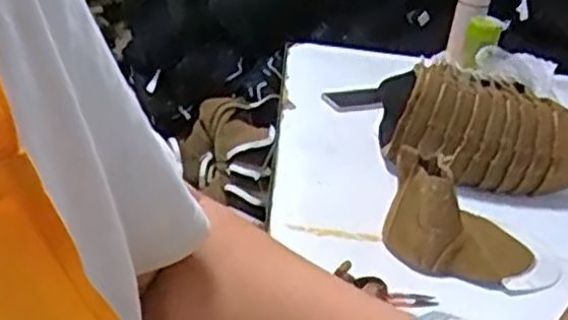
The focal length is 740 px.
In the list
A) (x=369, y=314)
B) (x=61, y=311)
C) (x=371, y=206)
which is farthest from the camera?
(x=371, y=206)

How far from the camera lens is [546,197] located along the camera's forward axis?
134.1 centimetres

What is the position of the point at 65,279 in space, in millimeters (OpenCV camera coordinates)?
(-79, 44, 264)

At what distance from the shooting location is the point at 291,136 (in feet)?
5.234

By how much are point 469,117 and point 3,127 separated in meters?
1.125

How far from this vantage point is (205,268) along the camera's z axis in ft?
1.251

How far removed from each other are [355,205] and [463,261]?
14.83 inches

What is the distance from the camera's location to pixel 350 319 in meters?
0.350

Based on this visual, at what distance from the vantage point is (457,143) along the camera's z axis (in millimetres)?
1275

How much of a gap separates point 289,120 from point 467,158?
0.420 m

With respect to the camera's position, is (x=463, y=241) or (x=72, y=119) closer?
(x=72, y=119)

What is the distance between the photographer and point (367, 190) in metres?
1.488

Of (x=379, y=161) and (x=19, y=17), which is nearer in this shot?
(x=19, y=17)

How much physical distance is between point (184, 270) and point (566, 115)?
1.034 meters

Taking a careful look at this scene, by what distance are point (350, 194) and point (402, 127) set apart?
25.8cm

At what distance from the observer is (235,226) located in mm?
414

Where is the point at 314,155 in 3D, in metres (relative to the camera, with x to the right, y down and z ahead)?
(0.064, -0.008, 1.553)

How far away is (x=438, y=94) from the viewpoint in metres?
1.250

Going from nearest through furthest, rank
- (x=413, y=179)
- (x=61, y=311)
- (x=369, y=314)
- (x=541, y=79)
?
(x=61, y=311) < (x=369, y=314) < (x=413, y=179) < (x=541, y=79)

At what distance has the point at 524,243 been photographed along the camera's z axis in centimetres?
116.9

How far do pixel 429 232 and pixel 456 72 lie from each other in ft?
1.256

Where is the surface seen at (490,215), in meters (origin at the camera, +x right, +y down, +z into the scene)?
(0.344, 0.094, 1.236)

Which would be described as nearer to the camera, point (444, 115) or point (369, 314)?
point (369, 314)
